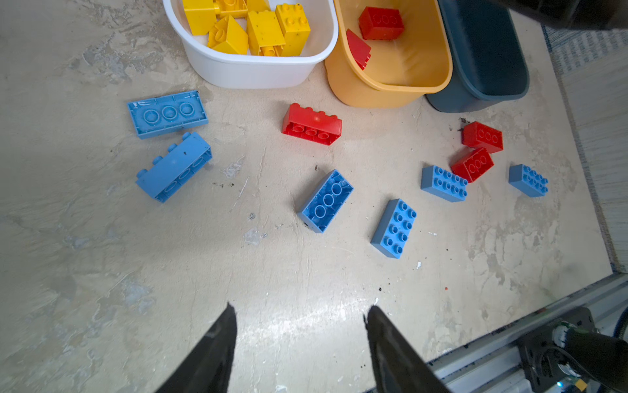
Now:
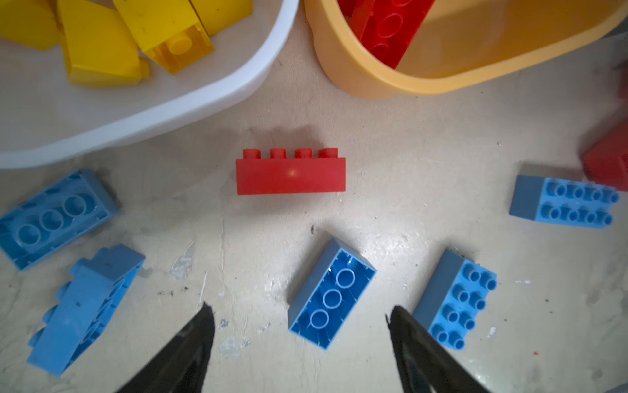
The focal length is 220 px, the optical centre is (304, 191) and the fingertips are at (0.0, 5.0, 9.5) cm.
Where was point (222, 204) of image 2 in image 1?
[267, 138]
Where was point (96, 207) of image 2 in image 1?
[197, 114]
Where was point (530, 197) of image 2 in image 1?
[428, 174]
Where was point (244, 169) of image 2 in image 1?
[292, 109]
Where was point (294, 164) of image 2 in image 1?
[318, 115]
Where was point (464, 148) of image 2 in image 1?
[395, 147]
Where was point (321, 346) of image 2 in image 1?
[319, 228]
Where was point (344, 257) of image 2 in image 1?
[337, 175]
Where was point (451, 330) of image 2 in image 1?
[395, 241]
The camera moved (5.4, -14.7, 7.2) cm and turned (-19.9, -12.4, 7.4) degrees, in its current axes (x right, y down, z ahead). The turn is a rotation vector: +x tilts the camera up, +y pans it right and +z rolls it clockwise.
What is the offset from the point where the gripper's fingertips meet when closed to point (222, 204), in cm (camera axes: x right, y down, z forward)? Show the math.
Match in image 1: (267, 138)
Lens distortion: small
Without the rotation = (267, 138) rotated by (19.9, 12.4, -7.4) degrees = (300, 51)
Shift in y = 51 − 204 = -153 px
Pixels from centre = 51 − 191 = -140 px
Depth = (focal length × move down − pixels from centre × move ahead) ÷ shift = (220 × (-14.7) − (-140) × 7.2) ÷ (-153) = (-3234 − (-1008)) ÷ (-153) = -2226 ÷ (-153) = 14.5 cm
Right of the camera = (x − centre x) × depth ÷ focal length = (222 − 304) × 14.5 ÷ 220 = -5.4 cm
Down from the camera = (y − centre y) × depth ÷ focal length = (204 − 191) × 14.5 ÷ 220 = 0.9 cm
From the fingertips = (right, down, depth) − fingertips = (-5.4, 0.9, 14.5) − (0.0, 5.0, 9.5) = (-5.4, -4.1, 5.0) cm
Between the fingers? no
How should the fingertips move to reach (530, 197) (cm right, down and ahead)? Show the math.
Match in image 1: (428, 174)
Lens distortion: small
Without the rotation = (428, 174) rotated by (19.9, 12.4, -7.4) degrees = (512, 55)
Shift in y = 55 − 197 = -142 px
Pixels from centre = 55 − 191 = -136 px
Depth = (focal length × move down − pixels from centre × move ahead) ÷ shift = (220 × (-14.7) − (-136) × 7.2) ÷ (-142) = (-3234 − (-979.2)) ÷ (-142) = -2254.8 ÷ (-142) = 15.9 cm
Right of the camera = (x − centre x) × depth ÷ focal length = (530 − 304) × 15.9 ÷ 220 = 16.3 cm
Down from the camera = (y − centre y) × depth ÷ focal length = (197 − 191) × 15.9 ÷ 220 = 0.4 cm
From the fingertips = (right, down, depth) − fingertips = (16.3, 0.4, 15.9) − (0.0, 5.0, 9.5) = (16.3, -4.6, 6.4) cm
Between the fingers? no
